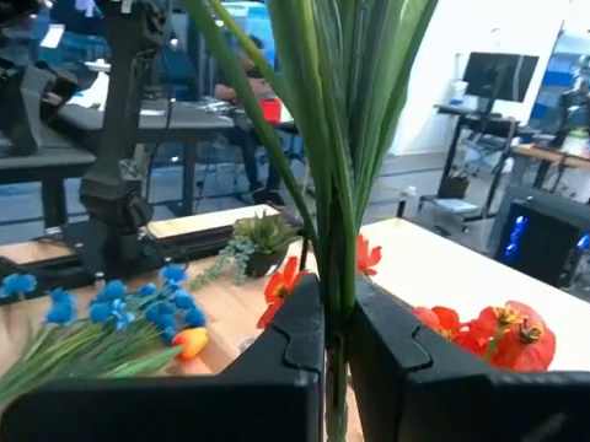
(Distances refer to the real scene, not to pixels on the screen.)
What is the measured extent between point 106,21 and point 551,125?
3364mm

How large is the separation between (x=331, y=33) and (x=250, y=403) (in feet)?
0.232

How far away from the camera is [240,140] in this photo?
2636mm

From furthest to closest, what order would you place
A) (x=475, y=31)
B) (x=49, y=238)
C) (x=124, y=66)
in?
(x=475, y=31) > (x=49, y=238) > (x=124, y=66)

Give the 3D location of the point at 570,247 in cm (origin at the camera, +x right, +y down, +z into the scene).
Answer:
(170.4, 16.3, 241.1)

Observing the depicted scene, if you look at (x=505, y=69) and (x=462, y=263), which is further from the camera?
(x=505, y=69)

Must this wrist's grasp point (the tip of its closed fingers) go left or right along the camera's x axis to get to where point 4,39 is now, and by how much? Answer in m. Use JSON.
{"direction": "left", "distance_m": 0.240}

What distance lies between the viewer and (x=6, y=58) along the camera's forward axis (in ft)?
1.041

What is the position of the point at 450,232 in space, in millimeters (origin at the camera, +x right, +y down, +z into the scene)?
(1274, 95, 3235)

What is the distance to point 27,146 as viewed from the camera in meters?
0.318

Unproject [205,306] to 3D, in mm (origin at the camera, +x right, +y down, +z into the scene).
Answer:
(-134, 128, 601)

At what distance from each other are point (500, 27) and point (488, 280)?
5.065 metres

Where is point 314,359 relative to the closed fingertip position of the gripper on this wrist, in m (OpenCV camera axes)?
(-0.009, 0.003, -0.047)

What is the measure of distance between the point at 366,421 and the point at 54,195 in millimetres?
1511

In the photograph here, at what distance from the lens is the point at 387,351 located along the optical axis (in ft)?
0.213

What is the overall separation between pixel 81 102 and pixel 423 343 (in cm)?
130.0

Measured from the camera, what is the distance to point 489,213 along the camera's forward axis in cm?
337.4

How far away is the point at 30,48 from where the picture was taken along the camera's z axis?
328 mm

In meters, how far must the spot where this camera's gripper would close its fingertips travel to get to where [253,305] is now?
0.529

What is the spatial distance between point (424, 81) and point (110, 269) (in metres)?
4.959

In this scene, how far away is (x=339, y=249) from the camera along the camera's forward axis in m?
0.091

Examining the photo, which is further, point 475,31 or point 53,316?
point 475,31

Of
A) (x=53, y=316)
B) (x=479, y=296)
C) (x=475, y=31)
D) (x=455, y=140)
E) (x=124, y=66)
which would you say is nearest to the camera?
(x=479, y=296)

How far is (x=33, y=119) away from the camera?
12.51 inches

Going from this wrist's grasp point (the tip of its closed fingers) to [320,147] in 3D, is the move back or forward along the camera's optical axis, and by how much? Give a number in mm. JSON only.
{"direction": "back", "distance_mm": 23}

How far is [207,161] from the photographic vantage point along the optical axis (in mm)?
3538

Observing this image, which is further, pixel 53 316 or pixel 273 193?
pixel 273 193
